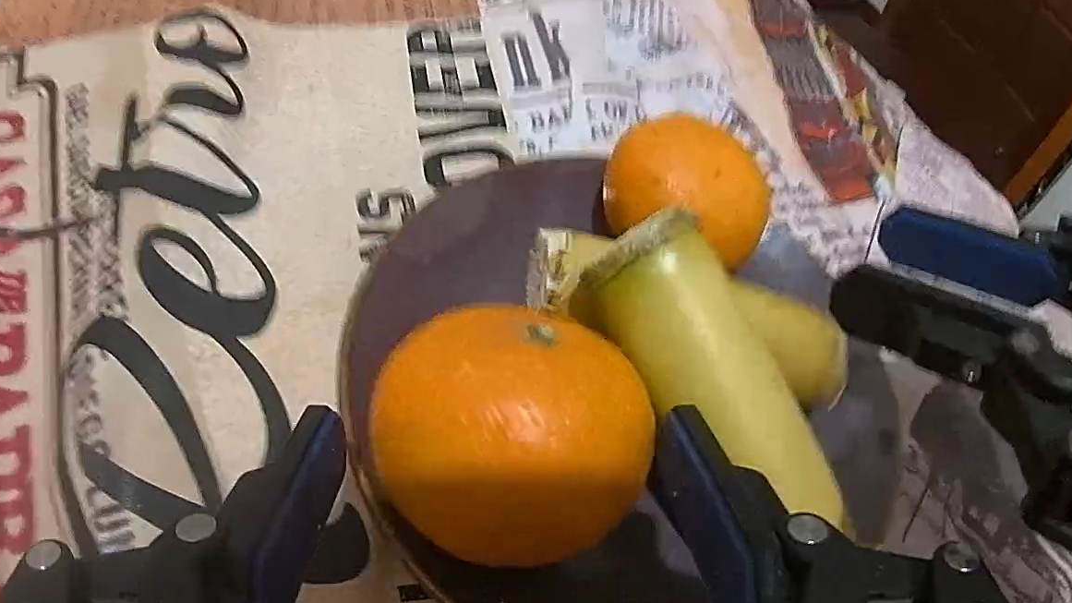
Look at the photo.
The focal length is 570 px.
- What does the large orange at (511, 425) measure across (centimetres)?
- 6.0 centimeters
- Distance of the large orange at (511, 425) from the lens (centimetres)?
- 10.6 centimeters
